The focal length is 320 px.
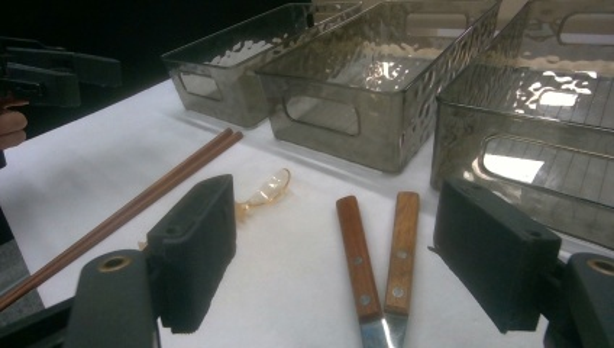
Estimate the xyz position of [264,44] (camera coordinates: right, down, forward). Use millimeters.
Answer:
(-72, -221, 535)

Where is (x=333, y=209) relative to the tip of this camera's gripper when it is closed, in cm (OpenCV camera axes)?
(1.3, 2.1, 13.7)

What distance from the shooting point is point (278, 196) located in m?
0.271

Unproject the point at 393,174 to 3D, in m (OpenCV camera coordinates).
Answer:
(0.074, 0.001, 0.270)

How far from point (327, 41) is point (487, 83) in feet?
0.608

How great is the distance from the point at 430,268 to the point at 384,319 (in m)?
0.050

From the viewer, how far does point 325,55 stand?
1.261 feet

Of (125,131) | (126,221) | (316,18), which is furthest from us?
(316,18)

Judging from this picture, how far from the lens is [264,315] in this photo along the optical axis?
190 mm

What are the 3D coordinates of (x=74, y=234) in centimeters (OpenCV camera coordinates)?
(-20.6, 5.3, 27.8)

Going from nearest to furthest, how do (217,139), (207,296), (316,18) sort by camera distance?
(207,296)
(217,139)
(316,18)

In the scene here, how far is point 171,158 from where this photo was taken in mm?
351

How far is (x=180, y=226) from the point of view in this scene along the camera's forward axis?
73 millimetres

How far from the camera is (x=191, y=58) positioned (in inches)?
17.36

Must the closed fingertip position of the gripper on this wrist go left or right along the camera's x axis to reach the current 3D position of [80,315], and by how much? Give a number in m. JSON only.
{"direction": "left", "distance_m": 0.047}

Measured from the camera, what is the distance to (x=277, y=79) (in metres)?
0.286

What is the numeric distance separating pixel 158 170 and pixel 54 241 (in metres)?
0.109

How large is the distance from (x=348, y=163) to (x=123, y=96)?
1.648 feet

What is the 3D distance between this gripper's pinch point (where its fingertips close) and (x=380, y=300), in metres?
0.095

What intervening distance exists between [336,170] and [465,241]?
0.212 metres

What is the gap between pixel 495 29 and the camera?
0.370 metres

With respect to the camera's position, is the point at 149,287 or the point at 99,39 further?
the point at 99,39

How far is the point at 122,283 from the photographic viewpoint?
6.0cm

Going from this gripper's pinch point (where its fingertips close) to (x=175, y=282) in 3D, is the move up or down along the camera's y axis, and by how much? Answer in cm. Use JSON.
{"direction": "down", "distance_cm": 1.8}

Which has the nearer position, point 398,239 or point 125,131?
point 398,239

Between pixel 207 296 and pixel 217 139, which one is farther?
pixel 217 139

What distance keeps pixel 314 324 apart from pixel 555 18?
39.8cm
